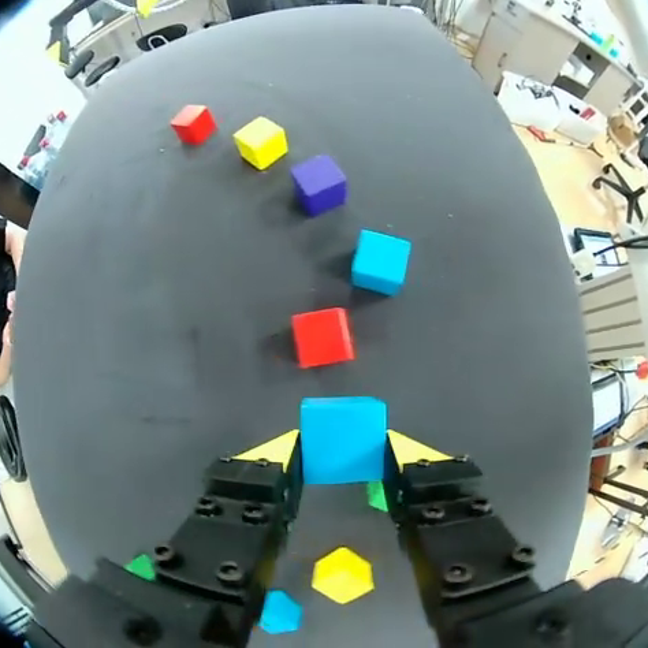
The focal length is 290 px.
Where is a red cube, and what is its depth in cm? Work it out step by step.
Position in the image: (321, 332)
Endpoints: (296, 342), (351, 332)
Size in pixels = √((351 - 296)² + (342 - 332)²) = 56 px
True size ≈ 3.2 cm
Depth = focal length · true size / size in pixels = 290 · 3.2 / 56 = 16.6 cm
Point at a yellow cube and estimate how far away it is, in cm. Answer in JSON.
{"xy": [261, 141], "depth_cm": 18.5}
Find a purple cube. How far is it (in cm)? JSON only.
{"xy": [321, 183], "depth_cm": 17.9}
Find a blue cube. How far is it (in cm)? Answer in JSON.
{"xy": [343, 429], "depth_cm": 9.9}
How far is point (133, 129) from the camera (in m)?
0.23
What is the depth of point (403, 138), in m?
0.22
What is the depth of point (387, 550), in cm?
17.0
